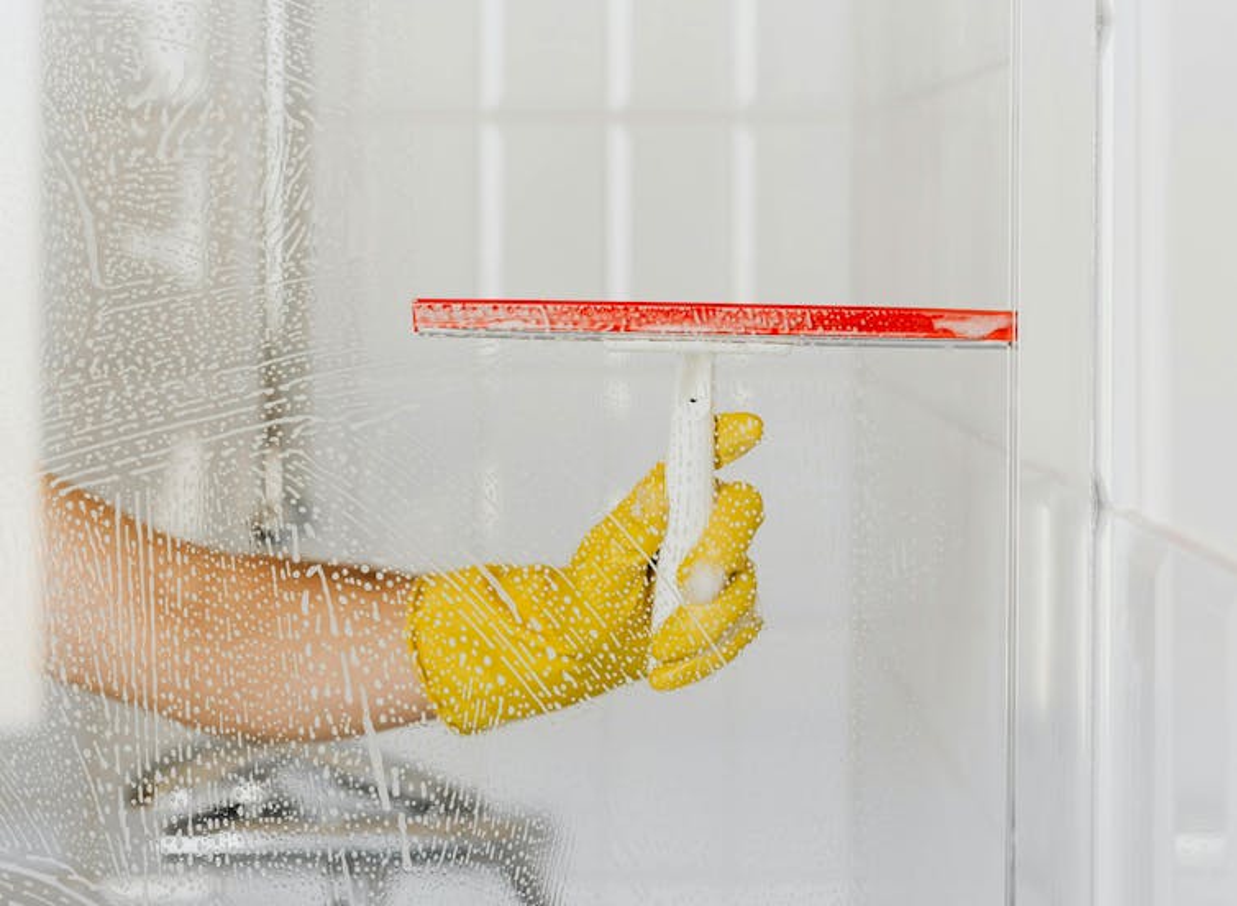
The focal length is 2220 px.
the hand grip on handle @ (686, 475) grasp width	2 centimetres
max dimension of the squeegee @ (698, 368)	24 centimetres
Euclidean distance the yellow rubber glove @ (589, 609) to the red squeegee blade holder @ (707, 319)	12 centimetres
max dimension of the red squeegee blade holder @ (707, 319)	24 centimetres
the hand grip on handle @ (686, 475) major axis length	11 centimetres
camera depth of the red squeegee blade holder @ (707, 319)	89 centimetres
